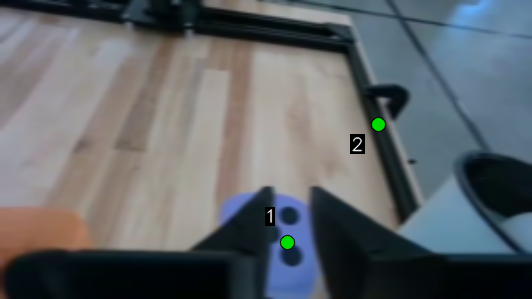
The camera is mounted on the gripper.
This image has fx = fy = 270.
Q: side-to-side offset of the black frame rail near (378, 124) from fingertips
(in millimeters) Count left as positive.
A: -162
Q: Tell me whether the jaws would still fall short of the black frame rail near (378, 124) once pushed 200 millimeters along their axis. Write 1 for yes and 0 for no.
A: 1
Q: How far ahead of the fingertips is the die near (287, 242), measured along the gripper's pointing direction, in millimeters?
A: 79
